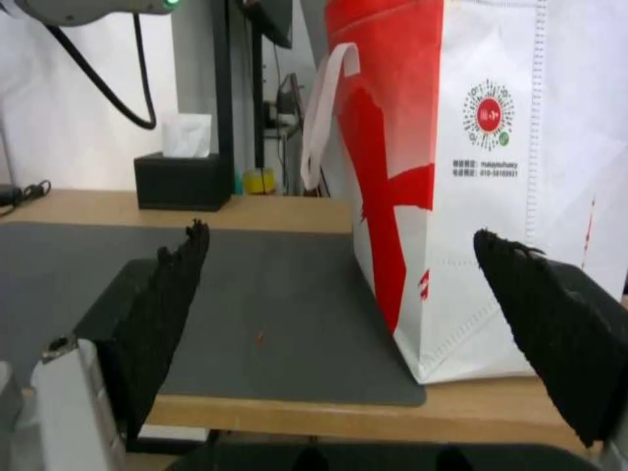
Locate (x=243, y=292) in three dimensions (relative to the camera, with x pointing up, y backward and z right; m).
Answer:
(-0.061, -0.470, -0.105)

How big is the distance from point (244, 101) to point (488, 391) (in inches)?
50.65

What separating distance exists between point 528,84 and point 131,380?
33.4 centimetres

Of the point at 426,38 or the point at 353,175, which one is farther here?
the point at 353,175

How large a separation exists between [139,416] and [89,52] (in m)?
1.07

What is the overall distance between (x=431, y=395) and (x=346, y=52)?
0.27 meters

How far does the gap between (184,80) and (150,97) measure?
0.327 ft

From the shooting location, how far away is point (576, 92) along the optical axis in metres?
0.28

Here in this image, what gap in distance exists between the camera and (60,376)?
0.206 ft

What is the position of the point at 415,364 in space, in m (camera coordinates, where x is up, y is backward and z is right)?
(-0.098, -0.323, 0.104)

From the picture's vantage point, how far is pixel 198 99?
101.2 cm

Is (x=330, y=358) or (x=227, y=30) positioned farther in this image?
(x=227, y=30)

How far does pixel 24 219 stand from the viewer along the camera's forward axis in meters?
0.71

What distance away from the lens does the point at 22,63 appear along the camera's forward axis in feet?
2.91

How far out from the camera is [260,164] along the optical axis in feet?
5.30

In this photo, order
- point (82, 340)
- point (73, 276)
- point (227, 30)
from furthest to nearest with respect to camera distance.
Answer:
point (227, 30) > point (73, 276) > point (82, 340)

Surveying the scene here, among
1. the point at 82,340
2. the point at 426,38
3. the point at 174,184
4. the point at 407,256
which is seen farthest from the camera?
the point at 174,184

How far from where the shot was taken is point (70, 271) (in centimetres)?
51.0

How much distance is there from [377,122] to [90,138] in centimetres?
95.1

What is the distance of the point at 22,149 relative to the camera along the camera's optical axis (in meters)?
0.94

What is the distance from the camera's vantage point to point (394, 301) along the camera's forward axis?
336mm

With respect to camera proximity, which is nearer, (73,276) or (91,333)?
(91,333)

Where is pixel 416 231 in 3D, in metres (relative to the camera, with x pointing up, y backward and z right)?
(0.004, -0.300, 0.097)
